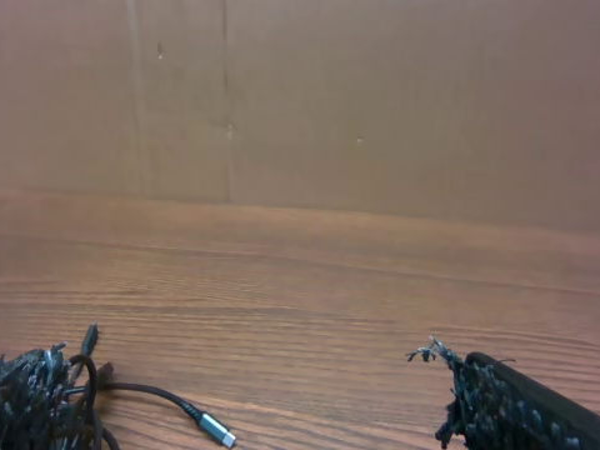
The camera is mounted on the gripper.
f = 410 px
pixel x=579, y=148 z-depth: 56.7 cm
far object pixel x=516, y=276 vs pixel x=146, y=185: pixel x=146, y=185
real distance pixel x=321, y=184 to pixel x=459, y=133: 20.1 cm
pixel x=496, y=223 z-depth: 61.6 cm
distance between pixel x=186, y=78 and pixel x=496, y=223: 49.8 cm
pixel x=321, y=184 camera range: 62.1 cm
